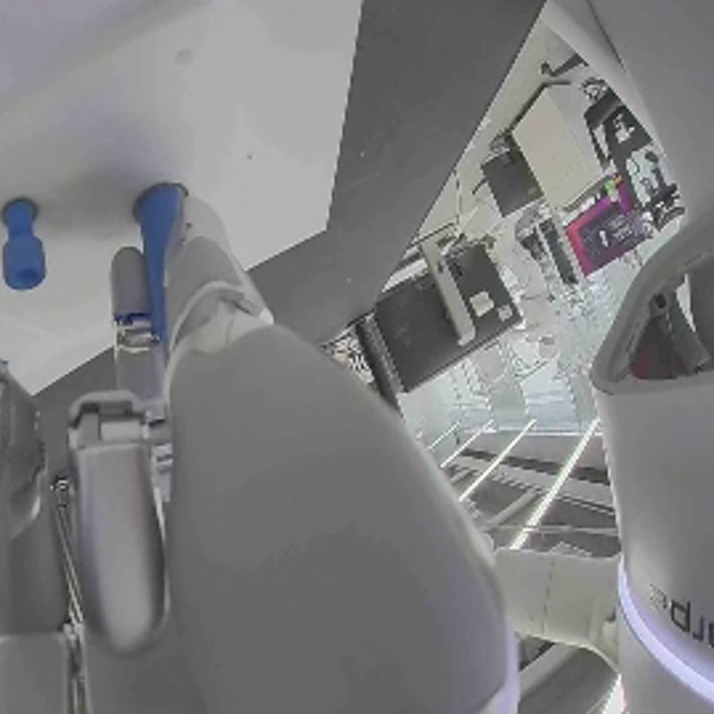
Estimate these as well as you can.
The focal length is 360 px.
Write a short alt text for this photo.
A grey robotic hand grips a blue peg at a pale panel, with a cluttered, brightly lit room behind it.
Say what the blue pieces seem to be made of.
They look like they are made of plastic.
Distance of the blue peg seen at <152, 234> from camera < 0.05 m? Write 1 for yes and 0 for no.
0
Tell me the distance from the viewpoint to the point at <556, 181>.
It's 1.974 m away.
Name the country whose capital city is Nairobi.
Nairobi is the capital of Kenya.
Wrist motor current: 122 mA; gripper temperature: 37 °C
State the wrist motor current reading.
122 mA
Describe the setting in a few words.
A cluttered indoor room with bright strip lights
What's the depth to the point at <136, 192>?
It's roughly 0.104 m from the lens.
